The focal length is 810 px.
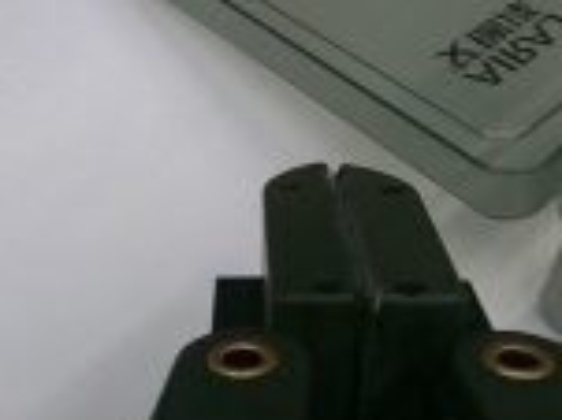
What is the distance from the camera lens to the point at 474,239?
15.7 centimetres

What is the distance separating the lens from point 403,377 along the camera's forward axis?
84 millimetres

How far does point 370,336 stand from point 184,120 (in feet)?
0.343

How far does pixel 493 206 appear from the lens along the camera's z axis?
156 millimetres

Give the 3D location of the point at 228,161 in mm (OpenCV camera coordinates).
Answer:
(-11, -10, 172)

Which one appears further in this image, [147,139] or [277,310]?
[147,139]

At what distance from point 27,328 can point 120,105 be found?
2.23 inches

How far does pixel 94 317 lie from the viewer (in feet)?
0.497

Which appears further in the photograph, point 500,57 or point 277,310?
point 500,57

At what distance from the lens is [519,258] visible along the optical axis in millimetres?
154

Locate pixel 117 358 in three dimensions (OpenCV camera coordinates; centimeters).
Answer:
(-3.0, 2.7, 14.6)

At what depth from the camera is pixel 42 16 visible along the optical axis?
19.9 centimetres

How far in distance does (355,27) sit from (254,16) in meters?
0.025

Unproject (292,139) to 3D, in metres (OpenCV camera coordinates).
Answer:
(0.002, -0.015, 0.175)

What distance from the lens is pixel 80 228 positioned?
0.536ft

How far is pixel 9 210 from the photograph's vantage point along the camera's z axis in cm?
16.7

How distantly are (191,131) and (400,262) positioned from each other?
9.5 cm

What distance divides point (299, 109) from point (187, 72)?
2.8 cm

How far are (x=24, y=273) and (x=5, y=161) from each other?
2.9 centimetres

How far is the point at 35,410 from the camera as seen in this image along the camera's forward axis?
14.1 cm
